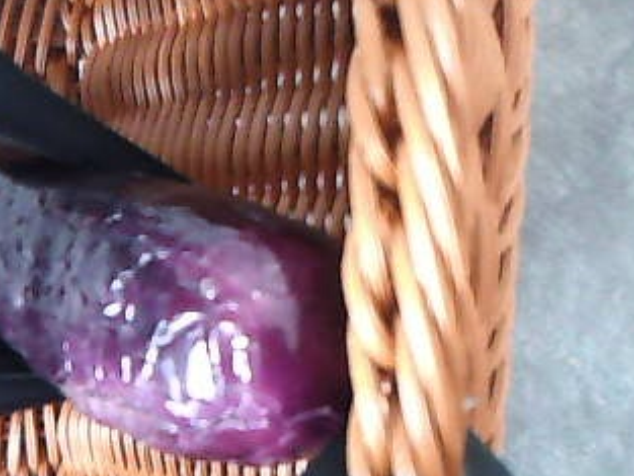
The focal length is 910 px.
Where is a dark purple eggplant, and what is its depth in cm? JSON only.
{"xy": [183, 312], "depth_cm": 10.9}
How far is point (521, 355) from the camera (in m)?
0.244
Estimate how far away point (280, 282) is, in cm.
11.0
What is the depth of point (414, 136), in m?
0.102
